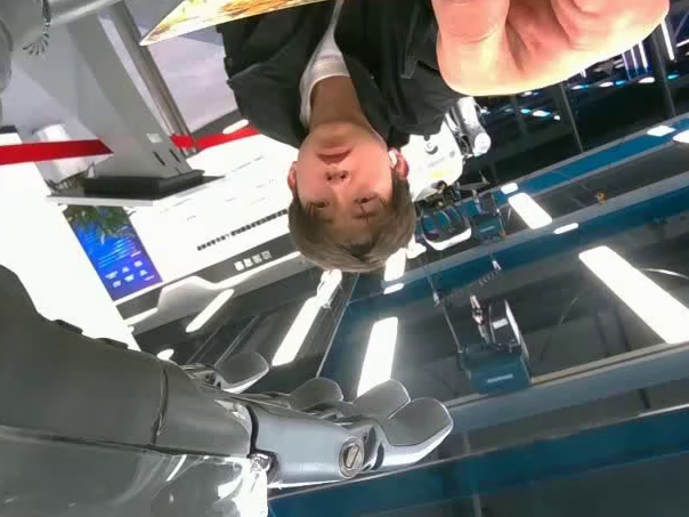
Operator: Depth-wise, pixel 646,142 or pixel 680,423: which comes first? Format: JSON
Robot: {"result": "pixel 680,423"}
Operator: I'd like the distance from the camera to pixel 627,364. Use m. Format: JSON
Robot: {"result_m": 2.29}
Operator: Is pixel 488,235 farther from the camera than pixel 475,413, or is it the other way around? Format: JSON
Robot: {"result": "pixel 488,235"}
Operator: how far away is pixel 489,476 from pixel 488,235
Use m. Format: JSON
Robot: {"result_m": 2.35}
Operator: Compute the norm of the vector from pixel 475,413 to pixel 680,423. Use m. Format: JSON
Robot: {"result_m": 0.86}
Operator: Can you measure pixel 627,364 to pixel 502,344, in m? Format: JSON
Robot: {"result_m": 0.58}
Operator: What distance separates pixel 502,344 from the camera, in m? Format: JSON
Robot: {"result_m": 2.29}
